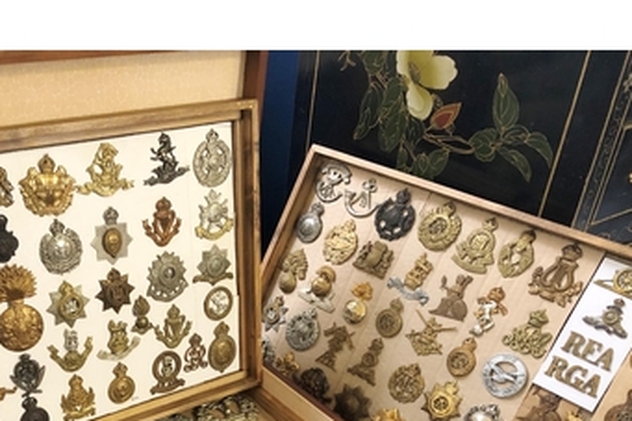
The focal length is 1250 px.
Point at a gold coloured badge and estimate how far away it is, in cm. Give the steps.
Pixel: (17, 310)
Endpoints: (10, 264), (21, 349)
Size in pixels = sqrt((21 - 10)**2 + (349 - 264)**2) = 86 px
True size ~ 6.0 cm
Distance = focal length * true size / size in pixels = 1250 * 6.0 / 86 = 87.2 cm
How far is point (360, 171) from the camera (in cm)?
105.0
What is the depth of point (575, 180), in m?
0.92
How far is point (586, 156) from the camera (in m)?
0.90
